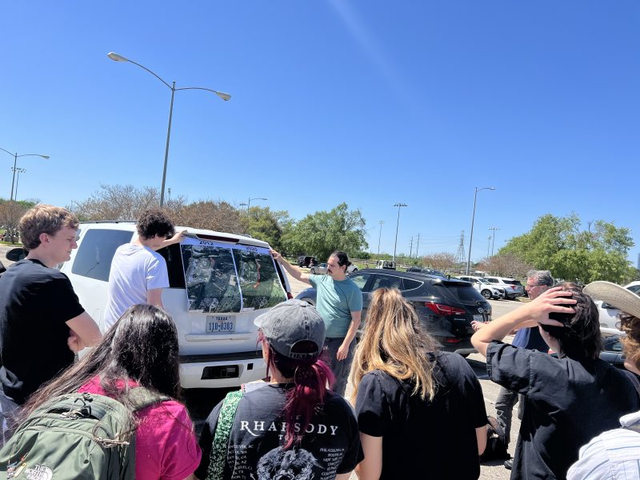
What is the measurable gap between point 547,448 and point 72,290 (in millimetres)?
2506

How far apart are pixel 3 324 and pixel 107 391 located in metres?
1.25

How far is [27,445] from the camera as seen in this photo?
116 cm

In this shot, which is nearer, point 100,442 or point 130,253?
point 100,442

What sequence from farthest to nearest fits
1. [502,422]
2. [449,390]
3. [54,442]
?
[502,422]
[449,390]
[54,442]

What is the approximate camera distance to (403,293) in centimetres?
797

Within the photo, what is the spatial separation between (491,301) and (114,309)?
3297cm

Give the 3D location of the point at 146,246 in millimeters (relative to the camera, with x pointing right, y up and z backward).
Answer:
(-1472, -58, -3447)

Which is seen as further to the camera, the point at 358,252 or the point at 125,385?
the point at 358,252

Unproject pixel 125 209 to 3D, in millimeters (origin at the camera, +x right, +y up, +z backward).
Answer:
(-14013, 2216, -29172)

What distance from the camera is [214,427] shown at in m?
1.48

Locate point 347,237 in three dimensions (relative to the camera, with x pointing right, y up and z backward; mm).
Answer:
(3939, 400, -57875)

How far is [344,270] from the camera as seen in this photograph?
174 inches

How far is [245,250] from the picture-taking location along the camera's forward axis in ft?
15.2

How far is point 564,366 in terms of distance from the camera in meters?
1.81

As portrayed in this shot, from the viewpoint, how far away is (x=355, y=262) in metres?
72.1

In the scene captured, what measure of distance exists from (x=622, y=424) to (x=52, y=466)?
1.53m

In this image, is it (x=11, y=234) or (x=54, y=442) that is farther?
(x=11, y=234)

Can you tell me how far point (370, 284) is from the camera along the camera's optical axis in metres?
8.99

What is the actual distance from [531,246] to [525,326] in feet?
191

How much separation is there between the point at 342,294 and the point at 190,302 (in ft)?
5.09

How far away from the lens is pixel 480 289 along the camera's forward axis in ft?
117

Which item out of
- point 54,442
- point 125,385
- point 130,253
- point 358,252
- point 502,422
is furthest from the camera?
point 358,252
